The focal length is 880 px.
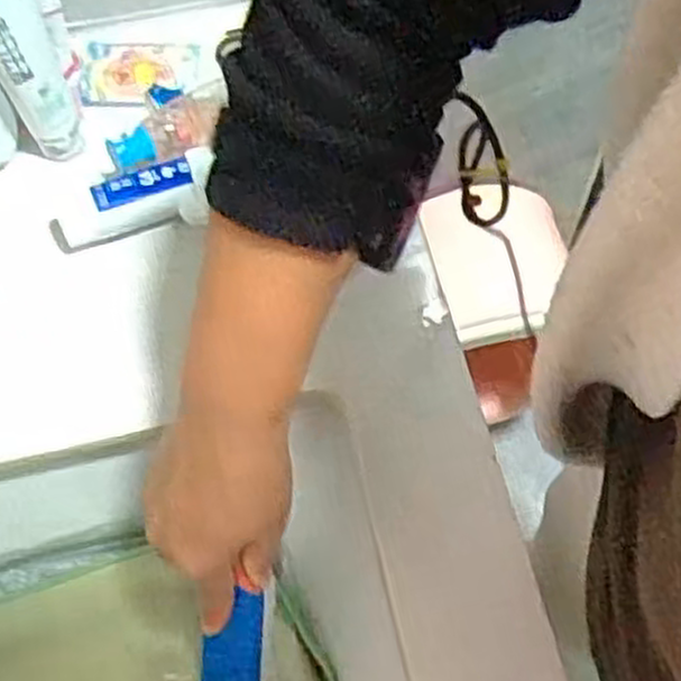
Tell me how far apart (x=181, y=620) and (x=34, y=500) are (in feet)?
0.430

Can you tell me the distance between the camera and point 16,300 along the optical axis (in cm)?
57.6

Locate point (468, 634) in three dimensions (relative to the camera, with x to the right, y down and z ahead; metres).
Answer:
(0.071, 0.164, 0.488)

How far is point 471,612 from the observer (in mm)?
495

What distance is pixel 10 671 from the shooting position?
1.671ft

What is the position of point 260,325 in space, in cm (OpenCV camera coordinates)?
(-3.5, -0.6, 38.6)

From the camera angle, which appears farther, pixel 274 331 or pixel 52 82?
pixel 52 82

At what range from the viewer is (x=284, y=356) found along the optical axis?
0.396 m

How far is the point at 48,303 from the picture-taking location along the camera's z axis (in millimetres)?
586

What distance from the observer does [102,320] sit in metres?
0.602

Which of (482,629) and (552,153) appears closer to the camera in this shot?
(482,629)

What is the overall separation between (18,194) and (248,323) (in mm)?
319

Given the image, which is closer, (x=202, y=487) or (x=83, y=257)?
(x=202, y=487)

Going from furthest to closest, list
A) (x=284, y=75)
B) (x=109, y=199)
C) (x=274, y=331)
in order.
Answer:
(x=109, y=199) > (x=274, y=331) > (x=284, y=75)

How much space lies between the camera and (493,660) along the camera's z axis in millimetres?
479

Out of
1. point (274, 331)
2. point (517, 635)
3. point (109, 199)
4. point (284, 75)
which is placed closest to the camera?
point (284, 75)

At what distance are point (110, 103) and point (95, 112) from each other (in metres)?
0.013

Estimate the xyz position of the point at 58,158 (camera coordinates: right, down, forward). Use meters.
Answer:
(-0.205, -0.132, 0.646)

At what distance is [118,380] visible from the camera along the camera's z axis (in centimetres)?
60.9

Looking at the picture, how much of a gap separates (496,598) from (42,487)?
0.299 m

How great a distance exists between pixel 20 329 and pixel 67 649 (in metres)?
0.206

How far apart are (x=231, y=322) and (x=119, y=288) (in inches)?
9.47

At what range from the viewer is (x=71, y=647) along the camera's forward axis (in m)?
0.520
